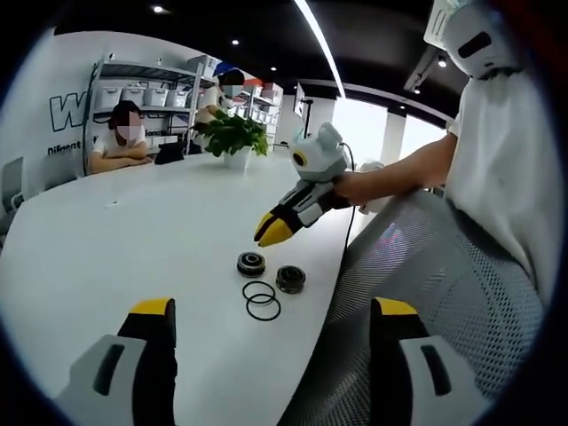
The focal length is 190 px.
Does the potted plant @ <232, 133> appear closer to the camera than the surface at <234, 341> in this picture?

no

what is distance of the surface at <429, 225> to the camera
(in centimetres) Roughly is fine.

19 cm

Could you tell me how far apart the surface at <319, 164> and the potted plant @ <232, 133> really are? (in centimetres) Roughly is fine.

72 cm

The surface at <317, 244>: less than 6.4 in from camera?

no

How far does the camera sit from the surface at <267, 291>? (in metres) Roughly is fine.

0.25 m

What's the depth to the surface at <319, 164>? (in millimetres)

249 mm

